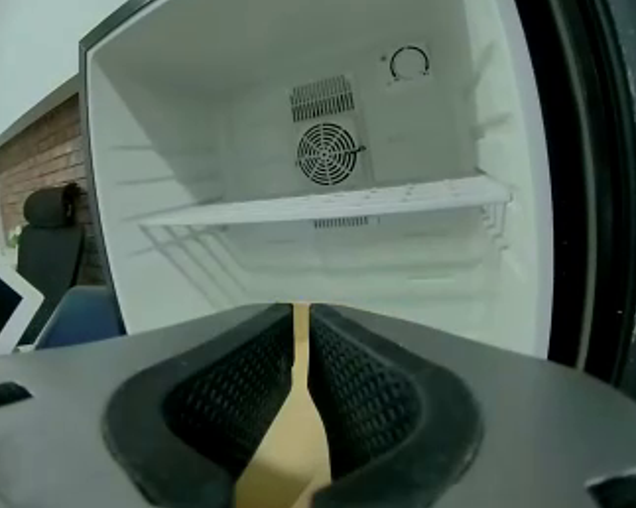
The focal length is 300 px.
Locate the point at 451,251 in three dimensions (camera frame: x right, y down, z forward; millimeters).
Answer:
(171, 2, 372)

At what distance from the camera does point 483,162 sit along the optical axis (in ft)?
0.79

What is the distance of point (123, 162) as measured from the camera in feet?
0.95

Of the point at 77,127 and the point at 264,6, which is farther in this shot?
the point at 77,127

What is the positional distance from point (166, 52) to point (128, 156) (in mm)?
130

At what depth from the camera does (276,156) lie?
41.0 cm

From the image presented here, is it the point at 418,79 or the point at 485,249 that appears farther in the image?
the point at 485,249

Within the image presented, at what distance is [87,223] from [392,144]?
121.0 centimetres

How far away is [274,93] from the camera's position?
377 millimetres

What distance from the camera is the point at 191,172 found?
15.22 inches

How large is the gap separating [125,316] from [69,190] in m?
1.03

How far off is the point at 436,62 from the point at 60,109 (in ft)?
4.94

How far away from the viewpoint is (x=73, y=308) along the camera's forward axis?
2.235ft

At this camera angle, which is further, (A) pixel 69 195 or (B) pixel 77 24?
(A) pixel 69 195

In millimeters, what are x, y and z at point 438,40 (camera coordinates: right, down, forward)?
(148, -240, 275)

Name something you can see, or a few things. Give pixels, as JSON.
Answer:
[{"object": "thin yellow wall", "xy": [294, 422]}]

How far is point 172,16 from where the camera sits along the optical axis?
19.0cm

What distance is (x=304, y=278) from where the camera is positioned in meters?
0.47
